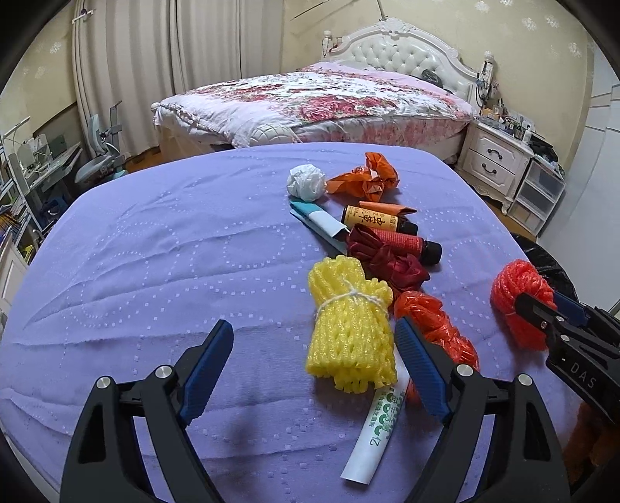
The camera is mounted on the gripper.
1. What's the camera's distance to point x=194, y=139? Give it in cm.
approx. 67.2 centimeters
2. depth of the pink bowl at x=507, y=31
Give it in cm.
This image doesn't seem to have a pink bowl in it.
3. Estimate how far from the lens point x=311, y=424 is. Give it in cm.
approx. 11.4 centimeters
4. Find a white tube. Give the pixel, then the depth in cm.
x=378, y=430, 9.9 centimeters
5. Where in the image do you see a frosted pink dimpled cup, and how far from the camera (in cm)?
I can't see the frosted pink dimpled cup here.
